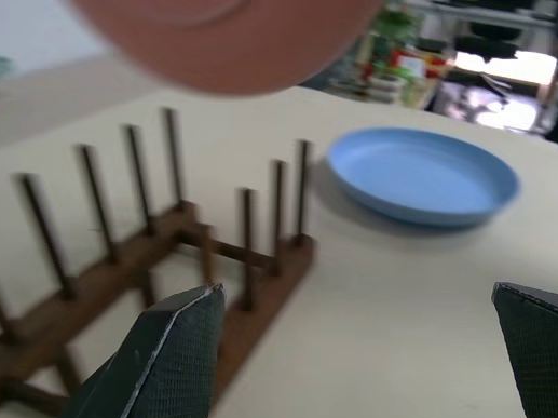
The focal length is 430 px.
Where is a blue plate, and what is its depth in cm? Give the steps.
Position in the image: (418, 177)
Opposite edges: (329, 159), (514, 196)
Size in pixels = √((514 − 329)² + (196 − 159)²) = 189 px
Actual size ≈ 18.5 cm
Depth = focal length × actual size / size in pixels = 430 × 18.5 / 189 = 42.1 cm
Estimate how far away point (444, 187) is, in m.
0.44
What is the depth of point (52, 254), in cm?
22.6
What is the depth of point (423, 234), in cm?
37.2
